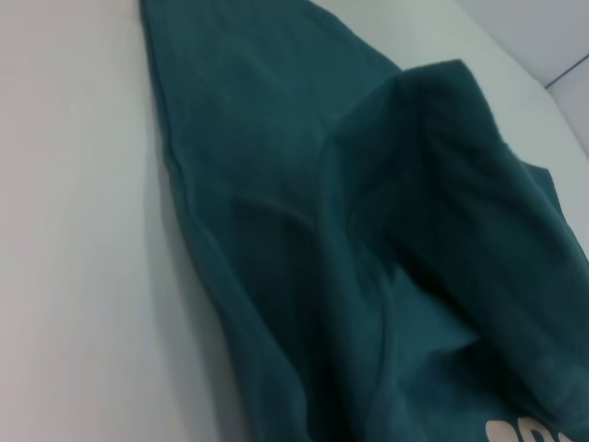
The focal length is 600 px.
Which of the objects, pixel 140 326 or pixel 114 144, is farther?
pixel 114 144

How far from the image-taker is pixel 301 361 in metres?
0.234

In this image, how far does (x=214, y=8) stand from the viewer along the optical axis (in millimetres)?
353

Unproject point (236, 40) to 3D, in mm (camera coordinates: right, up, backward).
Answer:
(-33, 104, -350)

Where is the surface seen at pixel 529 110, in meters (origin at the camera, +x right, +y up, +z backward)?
(0.333, 0.157, -0.868)

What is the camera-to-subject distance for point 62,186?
8.05 inches

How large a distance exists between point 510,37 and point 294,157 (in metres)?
0.803

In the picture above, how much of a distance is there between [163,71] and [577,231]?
0.543 metres

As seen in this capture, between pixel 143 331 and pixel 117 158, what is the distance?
2.83 inches

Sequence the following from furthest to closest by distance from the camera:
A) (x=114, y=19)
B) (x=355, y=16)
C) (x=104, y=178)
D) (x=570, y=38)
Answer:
(x=570, y=38), (x=355, y=16), (x=114, y=19), (x=104, y=178)

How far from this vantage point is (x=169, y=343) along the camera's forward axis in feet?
0.651

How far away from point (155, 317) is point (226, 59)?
17.6 cm

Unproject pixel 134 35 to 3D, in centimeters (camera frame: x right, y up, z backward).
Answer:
(-7.5, 8.7, -28.6)

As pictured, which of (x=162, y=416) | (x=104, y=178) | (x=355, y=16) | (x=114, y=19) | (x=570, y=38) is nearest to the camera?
(x=162, y=416)

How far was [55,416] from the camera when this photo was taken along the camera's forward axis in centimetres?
15.9

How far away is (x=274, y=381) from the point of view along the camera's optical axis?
0.677 ft

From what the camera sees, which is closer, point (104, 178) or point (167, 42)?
point (104, 178)

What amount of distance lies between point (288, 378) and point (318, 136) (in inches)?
7.18

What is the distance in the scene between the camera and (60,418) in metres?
0.160

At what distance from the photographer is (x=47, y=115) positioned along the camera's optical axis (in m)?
0.218

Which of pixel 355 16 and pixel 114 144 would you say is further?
pixel 355 16

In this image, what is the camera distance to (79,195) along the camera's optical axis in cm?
20.7

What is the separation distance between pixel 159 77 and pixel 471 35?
2.285 ft
